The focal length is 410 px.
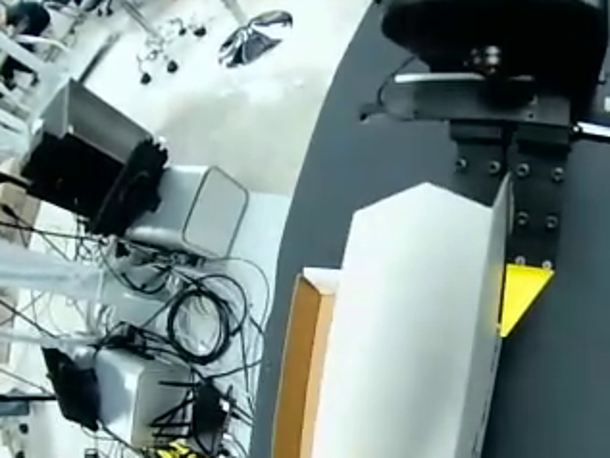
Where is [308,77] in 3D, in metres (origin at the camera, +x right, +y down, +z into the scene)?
(-0.024, -0.601, 1.539)

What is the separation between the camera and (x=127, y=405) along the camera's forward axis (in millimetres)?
951

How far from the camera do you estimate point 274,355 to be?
0.322 meters

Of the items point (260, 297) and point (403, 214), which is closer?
point (403, 214)

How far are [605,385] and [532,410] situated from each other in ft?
0.192

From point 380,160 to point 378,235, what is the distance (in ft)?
0.724

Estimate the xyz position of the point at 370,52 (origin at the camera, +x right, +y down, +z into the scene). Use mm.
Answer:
(53, -189, 398)

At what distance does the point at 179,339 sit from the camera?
118.6cm

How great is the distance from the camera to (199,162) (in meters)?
1.630

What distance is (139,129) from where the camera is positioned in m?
1.733

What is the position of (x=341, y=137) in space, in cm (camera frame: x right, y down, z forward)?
(2.9, -8.5, 36.8)

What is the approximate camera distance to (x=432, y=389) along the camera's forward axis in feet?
0.378

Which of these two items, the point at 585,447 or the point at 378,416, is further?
the point at 585,447

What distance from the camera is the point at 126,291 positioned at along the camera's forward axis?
1078 millimetres

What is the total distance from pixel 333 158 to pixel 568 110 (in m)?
0.248

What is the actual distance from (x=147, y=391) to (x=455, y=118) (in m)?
1.051

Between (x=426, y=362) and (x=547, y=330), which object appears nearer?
(x=426, y=362)

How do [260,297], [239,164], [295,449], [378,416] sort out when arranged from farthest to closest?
[239,164], [260,297], [295,449], [378,416]

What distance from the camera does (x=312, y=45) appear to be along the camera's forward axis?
1.617 metres

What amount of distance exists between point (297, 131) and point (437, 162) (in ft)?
3.853

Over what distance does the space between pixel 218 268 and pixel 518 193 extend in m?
1.102

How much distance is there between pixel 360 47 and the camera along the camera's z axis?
0.407 m

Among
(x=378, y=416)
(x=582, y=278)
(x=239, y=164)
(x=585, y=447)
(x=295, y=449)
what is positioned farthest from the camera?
(x=239, y=164)
